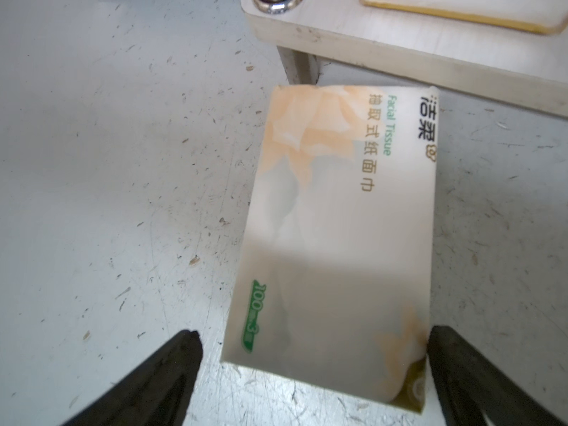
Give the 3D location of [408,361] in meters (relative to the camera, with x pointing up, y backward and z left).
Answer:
(-0.054, -0.089, -0.048)

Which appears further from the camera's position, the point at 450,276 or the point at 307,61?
the point at 307,61

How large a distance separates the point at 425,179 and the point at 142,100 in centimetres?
23.8

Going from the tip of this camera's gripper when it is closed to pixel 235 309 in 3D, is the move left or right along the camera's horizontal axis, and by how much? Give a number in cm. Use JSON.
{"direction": "left", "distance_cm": 3.1}

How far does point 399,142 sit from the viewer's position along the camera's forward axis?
0.344 ft

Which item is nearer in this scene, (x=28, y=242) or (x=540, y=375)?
(x=540, y=375)

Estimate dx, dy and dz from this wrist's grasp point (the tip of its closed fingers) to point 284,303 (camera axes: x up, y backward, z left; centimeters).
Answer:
(1.3, -0.9, 1.0)

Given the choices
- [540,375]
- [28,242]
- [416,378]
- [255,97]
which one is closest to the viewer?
[416,378]

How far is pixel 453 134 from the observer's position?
0.153 metres

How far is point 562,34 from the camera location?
0.292 ft

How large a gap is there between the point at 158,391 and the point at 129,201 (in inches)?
6.23

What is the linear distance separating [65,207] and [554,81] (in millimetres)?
323

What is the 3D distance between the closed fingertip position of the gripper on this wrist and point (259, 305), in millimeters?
26

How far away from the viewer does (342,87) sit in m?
0.116

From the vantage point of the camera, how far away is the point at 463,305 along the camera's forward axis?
0.437ft

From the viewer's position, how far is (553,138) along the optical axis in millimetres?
137

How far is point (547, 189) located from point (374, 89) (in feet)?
0.426

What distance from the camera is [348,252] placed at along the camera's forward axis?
0.334 ft

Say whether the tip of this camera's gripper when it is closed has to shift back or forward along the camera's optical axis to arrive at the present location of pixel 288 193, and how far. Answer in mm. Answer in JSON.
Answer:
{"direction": "forward", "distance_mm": 19}

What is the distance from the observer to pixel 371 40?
108 mm

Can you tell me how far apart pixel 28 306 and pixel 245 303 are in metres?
0.205

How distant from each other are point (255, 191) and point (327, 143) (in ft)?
0.136

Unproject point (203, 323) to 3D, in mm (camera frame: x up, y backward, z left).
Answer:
(-70, -170, 54)

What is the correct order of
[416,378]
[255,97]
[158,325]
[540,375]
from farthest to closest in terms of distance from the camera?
1. [255,97]
2. [158,325]
3. [540,375]
4. [416,378]

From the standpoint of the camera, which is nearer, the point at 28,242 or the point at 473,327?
the point at 473,327

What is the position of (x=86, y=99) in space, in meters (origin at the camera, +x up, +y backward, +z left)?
(0.098, -0.240, 0.182)

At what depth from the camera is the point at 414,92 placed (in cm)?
10.7
